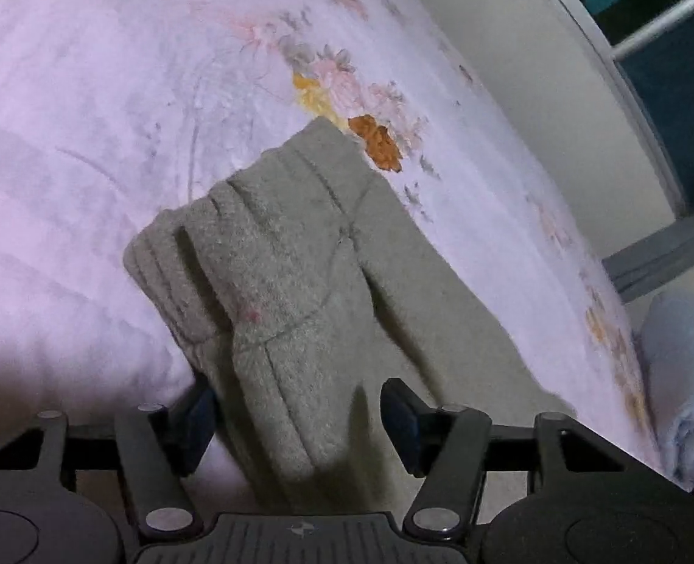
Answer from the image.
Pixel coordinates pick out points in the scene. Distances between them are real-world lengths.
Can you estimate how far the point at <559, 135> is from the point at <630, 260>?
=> 0.638 m
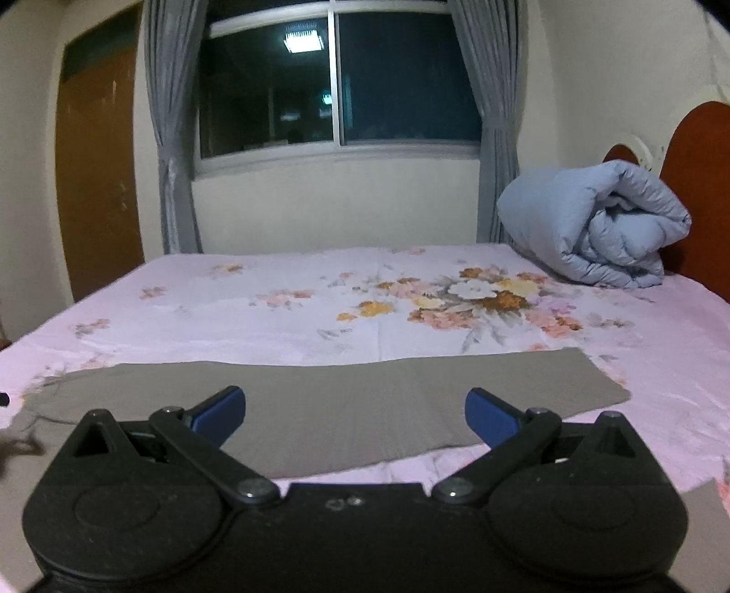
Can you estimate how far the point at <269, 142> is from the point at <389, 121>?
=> 0.664 m
